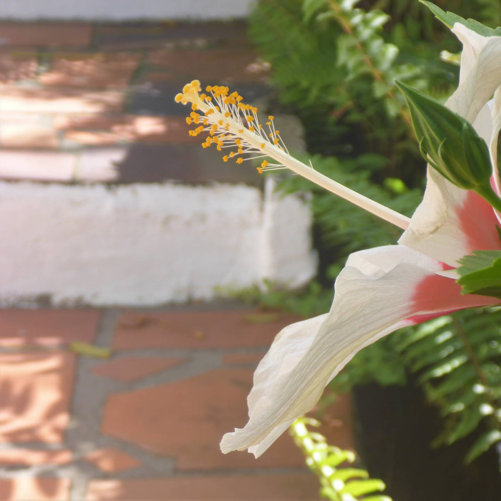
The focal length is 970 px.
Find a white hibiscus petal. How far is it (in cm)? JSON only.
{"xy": [341, 338], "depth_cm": 21.7}
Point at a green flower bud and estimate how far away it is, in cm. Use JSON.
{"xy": [448, 141], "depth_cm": 19.6}
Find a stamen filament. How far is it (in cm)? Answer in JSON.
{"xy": [257, 140], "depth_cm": 26.2}
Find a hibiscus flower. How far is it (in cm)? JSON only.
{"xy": [390, 267], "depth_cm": 23.9}
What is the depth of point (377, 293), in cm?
22.1
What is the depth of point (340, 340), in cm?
21.7
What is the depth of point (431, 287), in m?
0.229
